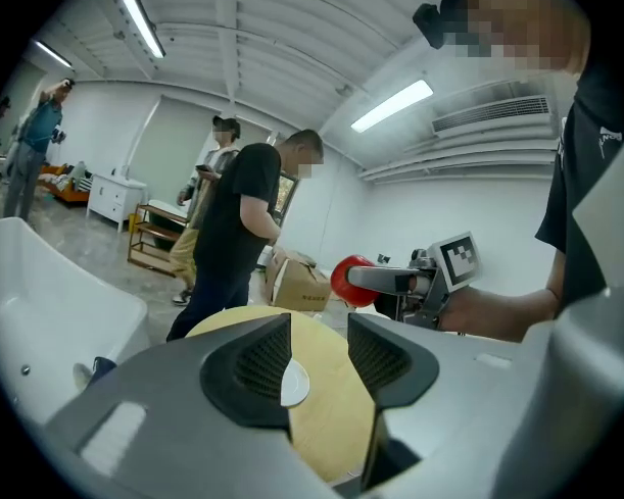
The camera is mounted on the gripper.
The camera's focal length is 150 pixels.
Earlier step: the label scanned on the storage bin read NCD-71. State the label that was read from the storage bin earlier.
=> NCD-71
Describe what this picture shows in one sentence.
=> A wide-angle view from a gripper over a round, pale yellow surface shows several people standing in a white room, one of them close by on the right next to a second gripper device with a red object at its tip.
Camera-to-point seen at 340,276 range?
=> It's about 0.21 metres away.
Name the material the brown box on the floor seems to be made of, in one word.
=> Cardboard
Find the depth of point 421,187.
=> Around 2.08 metres.
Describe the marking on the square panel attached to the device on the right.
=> Black and white blocky squares
